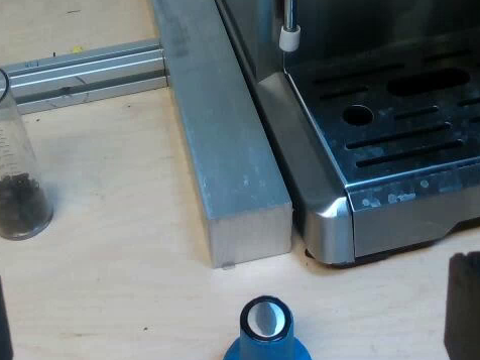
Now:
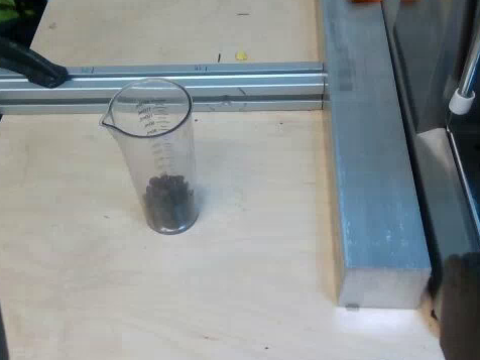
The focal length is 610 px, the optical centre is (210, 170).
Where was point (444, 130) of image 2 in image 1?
[282, 73]
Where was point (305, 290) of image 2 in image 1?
[178, 262]
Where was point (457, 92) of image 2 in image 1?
[283, 29]
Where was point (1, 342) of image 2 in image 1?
on the gripper
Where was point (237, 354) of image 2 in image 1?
[115, 343]
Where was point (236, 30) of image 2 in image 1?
[68, 28]
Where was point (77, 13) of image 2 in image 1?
out of view
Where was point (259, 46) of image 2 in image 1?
[95, 39]
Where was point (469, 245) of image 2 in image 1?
[323, 172]
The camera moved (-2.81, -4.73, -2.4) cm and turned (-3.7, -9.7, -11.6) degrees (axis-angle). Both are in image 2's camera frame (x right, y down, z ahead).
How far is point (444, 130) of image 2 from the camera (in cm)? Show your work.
Match in image 1: (282, 73)
Lens distortion: small
Without the rotation = (282, 73) rotated by (3.7, 9.7, 11.6) degrees = (414, 56)
Shift in y = 56 - 130 = -74 px
Pixels from centre = 56 - 170 = -114 px
Depth = (focal length × move down - pixels from centre × move ahead) / shift = (610 × (-4.73) - (-114) × (-2.4)) / (-74) = (-2885.3 - 273.6) / (-74) = -3158.9 / (-74) = 42.7 cm
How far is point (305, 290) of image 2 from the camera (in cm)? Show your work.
Match in image 1: (178, 262)
Lens distortion: small
Without the rotation = (178, 262) rotated by (3.7, 9.7, 11.6) degrees = (267, 225)
Shift in y = 225 - 290 = -65 px
Pixels from centre = 225 - 170 = 55 px
Depth = (focal length × move down - pixels from centre × move ahead) / shift = (610 × (-4.73) - 55 × (-2.4)) / (-65) = (-2885.3 - (-132)) / (-65) = -2753.3 / (-65) = 42.4 cm
